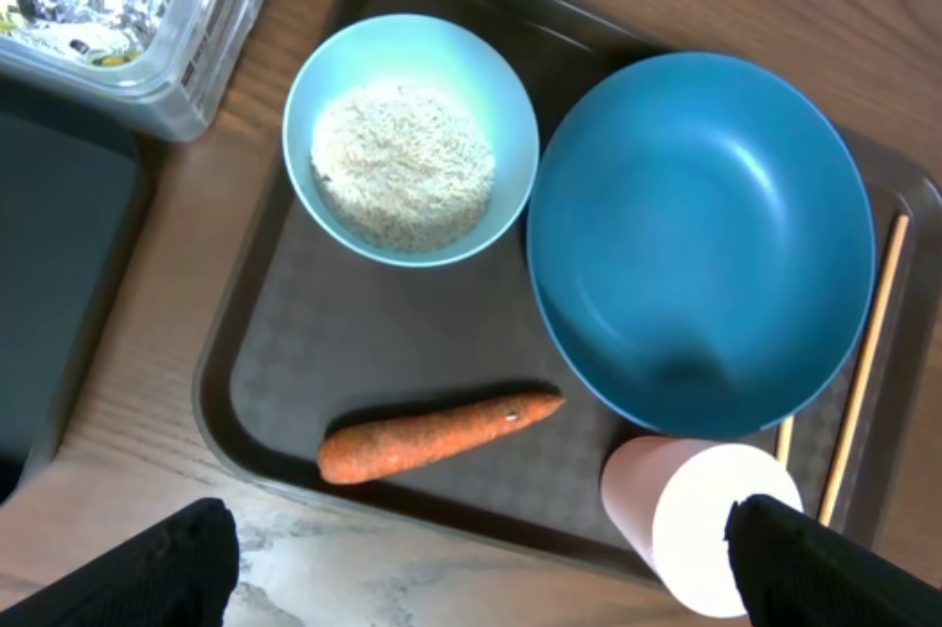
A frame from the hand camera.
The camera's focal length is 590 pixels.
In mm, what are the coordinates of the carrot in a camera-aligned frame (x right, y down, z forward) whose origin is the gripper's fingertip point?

(-50, 28, 187)

